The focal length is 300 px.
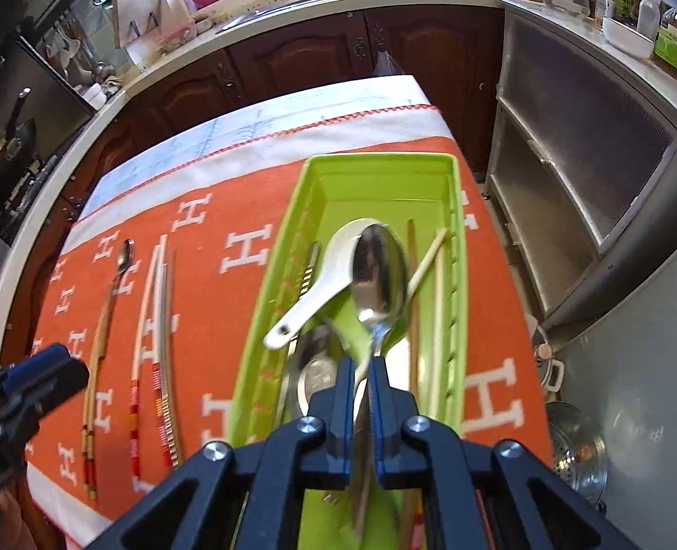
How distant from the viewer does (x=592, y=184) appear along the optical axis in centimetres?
38.9

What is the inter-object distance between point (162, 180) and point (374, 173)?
0.325 m

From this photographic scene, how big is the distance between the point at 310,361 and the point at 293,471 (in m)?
0.113

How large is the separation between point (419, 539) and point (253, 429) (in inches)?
4.70

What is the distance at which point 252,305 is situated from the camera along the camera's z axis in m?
0.227

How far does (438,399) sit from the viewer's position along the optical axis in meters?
0.157

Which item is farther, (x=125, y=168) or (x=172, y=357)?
(x=125, y=168)

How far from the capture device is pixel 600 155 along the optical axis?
0.344m

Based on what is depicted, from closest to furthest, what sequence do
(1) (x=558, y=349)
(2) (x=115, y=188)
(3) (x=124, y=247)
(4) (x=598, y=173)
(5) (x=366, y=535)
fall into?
(5) (x=366, y=535) < (3) (x=124, y=247) < (4) (x=598, y=173) < (2) (x=115, y=188) < (1) (x=558, y=349)

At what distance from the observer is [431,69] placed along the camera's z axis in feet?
2.175

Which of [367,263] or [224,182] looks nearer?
[367,263]

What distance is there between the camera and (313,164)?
23.0 cm

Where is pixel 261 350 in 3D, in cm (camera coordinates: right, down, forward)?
(-4.5, 4.3, 16.6)

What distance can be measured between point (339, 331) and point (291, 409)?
0.203 feet

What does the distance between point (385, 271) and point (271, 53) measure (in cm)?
76.7

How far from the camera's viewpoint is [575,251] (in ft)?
1.637

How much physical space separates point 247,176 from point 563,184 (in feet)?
1.925

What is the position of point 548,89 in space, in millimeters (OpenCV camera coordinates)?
(441, -411, 433)

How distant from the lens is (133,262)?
0.295 meters

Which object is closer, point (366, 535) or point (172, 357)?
point (366, 535)

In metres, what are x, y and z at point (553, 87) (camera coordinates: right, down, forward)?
(0.439, -0.405, 0.413)

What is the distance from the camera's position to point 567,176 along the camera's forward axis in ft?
1.524

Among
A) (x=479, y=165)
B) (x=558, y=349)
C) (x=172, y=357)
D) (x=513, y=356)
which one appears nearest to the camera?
(x=513, y=356)
